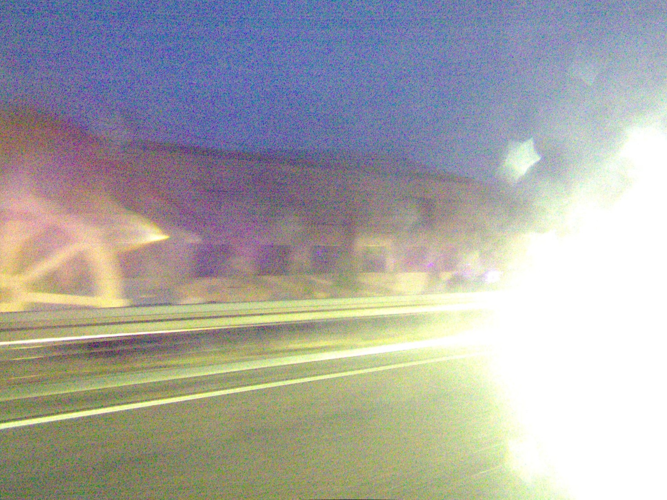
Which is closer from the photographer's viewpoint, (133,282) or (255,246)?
(133,282)

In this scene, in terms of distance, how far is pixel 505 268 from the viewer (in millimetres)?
43344

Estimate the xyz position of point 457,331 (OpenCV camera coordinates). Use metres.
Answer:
(2.40, 1.51, 7.81)

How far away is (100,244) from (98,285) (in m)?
2.90

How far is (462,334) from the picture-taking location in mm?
7762

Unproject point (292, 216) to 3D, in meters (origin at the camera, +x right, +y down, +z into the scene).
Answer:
(-3.65, -2.87, 36.64)

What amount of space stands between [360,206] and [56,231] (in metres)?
24.2

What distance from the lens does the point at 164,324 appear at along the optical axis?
530 centimetres

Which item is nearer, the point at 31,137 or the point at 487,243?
the point at 31,137

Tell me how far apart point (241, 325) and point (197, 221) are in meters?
29.3

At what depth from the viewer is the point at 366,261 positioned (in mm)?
39829

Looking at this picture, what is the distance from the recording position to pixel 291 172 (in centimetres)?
3634

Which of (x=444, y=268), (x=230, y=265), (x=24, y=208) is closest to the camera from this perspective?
(x=24, y=208)

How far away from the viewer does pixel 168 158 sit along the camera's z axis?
32.3 m

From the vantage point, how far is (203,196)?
3354 centimetres

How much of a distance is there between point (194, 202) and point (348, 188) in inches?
542

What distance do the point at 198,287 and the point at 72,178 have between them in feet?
37.3

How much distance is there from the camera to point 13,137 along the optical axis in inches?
1119

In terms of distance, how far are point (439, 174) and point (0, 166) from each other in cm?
3752

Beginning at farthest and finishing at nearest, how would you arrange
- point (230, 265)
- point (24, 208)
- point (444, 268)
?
point (444, 268)
point (230, 265)
point (24, 208)

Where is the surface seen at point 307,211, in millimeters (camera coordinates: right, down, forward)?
(-2262, -3306, 37183)

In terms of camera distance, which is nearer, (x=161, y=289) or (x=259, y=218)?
(x=161, y=289)

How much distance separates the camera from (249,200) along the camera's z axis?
35.0m
